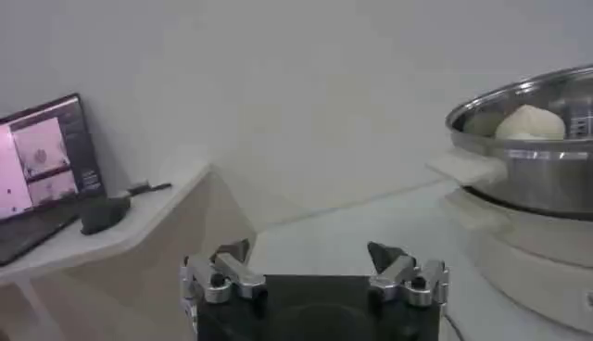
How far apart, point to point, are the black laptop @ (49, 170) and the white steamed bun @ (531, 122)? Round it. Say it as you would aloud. ninety-seven centimetres
